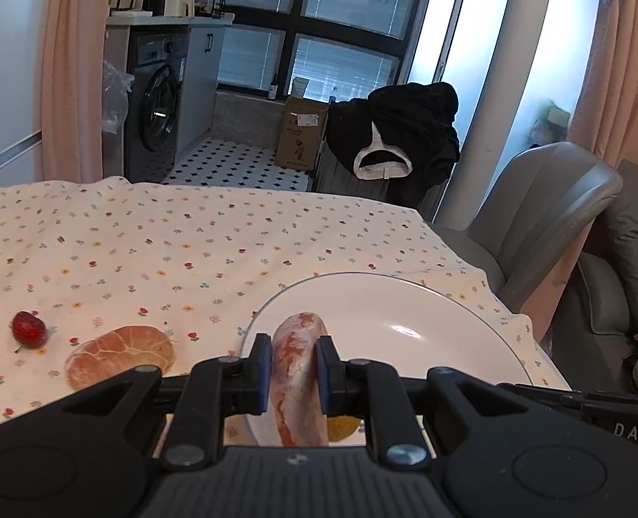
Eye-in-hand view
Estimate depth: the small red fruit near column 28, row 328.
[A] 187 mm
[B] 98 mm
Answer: A
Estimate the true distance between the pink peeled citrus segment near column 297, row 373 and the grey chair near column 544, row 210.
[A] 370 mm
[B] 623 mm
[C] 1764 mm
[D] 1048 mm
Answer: D
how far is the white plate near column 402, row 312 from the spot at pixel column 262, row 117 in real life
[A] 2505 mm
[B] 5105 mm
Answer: A
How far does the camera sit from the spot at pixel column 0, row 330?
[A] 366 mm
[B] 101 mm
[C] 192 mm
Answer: C
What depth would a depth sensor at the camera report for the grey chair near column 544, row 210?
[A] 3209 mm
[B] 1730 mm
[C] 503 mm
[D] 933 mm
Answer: D
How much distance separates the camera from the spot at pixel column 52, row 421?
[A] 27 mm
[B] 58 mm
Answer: B
